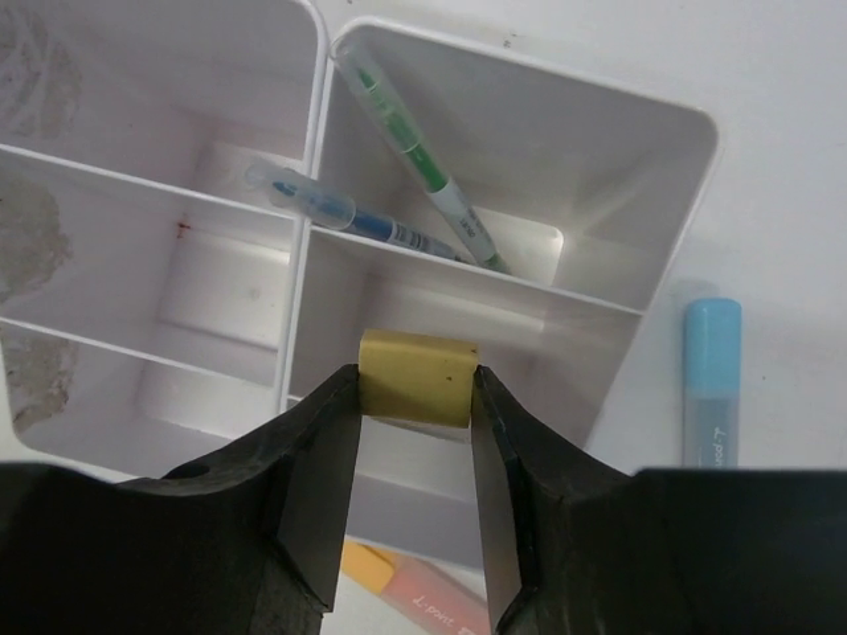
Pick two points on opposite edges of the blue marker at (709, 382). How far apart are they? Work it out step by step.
True size ≈ 2.3 cm
Edges: (685, 382), (739, 383)
Size in pixels = √((739 - 685)² + (383 - 382)²) = 54 px
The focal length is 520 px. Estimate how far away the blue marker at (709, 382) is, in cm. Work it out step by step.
Depth = focal length × true size / size in pixels = 520 × 2.3 / 54 = 22.1 cm
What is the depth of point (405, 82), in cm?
13.3
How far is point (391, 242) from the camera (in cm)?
15.2
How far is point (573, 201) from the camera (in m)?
0.193
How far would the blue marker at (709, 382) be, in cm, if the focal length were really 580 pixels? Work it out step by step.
Depth = focal length × true size / size in pixels = 580 × 2.3 / 54 = 24.7 cm
